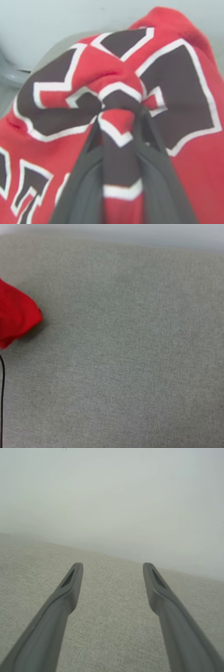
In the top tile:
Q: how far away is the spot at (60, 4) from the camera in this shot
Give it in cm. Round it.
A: 60 centimeters
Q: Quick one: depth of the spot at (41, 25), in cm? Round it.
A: 68 centimeters
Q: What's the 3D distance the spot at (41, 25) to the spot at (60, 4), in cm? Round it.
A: 11 centimeters
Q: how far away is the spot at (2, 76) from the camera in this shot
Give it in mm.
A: 762 millimeters
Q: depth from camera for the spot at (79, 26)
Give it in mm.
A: 629 millimeters
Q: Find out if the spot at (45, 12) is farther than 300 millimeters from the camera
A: yes
